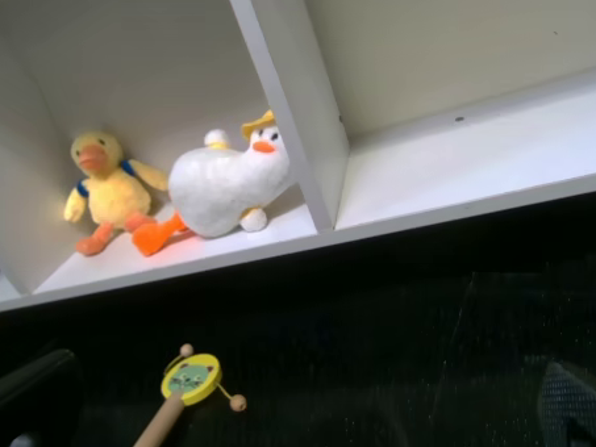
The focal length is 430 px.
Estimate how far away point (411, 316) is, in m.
0.342
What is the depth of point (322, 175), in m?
0.321
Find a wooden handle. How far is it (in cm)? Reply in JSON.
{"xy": [159, 427], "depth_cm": 31.4}
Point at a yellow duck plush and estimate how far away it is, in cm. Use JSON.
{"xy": [115, 193], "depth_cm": 46.0}
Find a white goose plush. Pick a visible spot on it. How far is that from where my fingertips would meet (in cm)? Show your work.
Where the fingertips would meet: at (288, 362), depth ≈ 9.9 cm
White goose plush: at (226, 182), depth ≈ 34.3 cm
Forward = object depth − fingertip depth = 34.3 − 9.9 = 24.4 cm
Right of the fingertips ≈ -4.8 cm
Down from the fingertips ≈ -6.9 cm
Distance = √(forward² + right² + down²) = √(24.4² + (-4.8)² + (-6.9)²) = 25.8 cm
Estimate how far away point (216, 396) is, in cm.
34.2
